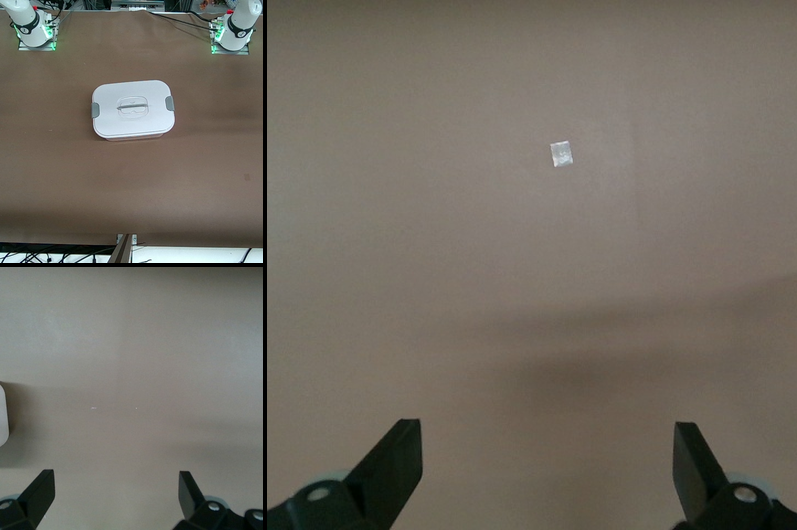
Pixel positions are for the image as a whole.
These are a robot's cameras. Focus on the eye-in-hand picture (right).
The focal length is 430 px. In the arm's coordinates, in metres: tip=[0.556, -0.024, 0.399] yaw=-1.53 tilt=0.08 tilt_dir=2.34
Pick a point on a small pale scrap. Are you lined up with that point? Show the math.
Small pale scrap: pixel (563, 153)
Where the gripper would land: (586, 274)
Offset right in the image ≈ -0.027 m
Offset up in the image ≈ 0.155 m
Image right, in the arm's axes = (cos(yaw), sin(yaw)) = (cos(-1.53), sin(-1.53)) = (0.041, -0.999)
Image up, in the arm's axes = (-sin(yaw), cos(yaw)) = (0.999, 0.041)
Move = offset right · image right + offset up · image up = -0.027 · (0.041, -0.999) + 0.155 · (0.999, 0.041) = (0.154, 0.033) m
Goal = tip + move = (0.556, -0.024) + (0.154, 0.033) = (0.710, 0.009) m
Distance to move = √(0.154² + 0.033²) = 0.157 m
Lined up (within 0.02 m)? 0.157 ≥ 0.02, so no
